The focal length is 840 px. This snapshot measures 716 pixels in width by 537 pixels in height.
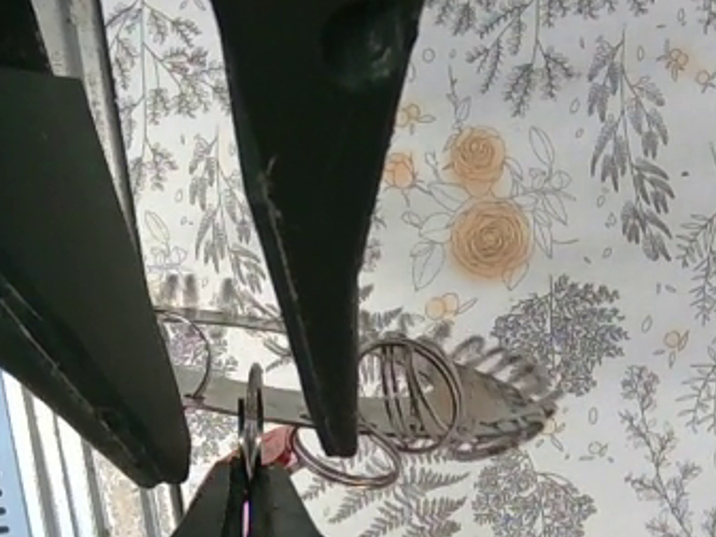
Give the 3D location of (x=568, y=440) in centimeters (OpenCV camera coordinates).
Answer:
(10.5, 8.7, 42.7)

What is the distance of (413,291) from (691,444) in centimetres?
15.6

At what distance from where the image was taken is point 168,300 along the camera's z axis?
44.6 centimetres

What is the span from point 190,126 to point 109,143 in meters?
0.05

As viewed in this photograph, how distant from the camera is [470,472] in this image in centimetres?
43.0

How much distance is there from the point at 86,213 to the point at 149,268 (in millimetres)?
338

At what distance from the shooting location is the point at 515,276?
16.91 inches

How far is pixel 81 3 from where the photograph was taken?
450mm

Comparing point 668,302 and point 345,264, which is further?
point 668,302

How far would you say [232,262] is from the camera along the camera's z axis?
441mm

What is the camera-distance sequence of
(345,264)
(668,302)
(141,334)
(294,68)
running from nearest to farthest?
(294,68) → (345,264) → (141,334) → (668,302)

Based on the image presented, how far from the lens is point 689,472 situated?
422 mm

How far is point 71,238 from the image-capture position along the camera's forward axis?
0.11 metres

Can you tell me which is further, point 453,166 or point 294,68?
point 453,166

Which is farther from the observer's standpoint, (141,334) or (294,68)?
(141,334)

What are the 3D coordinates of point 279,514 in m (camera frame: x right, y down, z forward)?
(-0.011, 0.034, 0.111)

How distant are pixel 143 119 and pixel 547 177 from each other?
0.687ft

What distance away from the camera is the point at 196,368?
1.440 feet

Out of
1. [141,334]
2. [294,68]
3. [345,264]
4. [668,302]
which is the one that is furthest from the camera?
[668,302]

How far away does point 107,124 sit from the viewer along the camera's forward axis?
0.45m

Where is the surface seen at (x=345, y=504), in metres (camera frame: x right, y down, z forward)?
(-0.007, 0.126, 0.436)

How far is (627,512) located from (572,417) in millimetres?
56

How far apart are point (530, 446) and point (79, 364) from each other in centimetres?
35.6
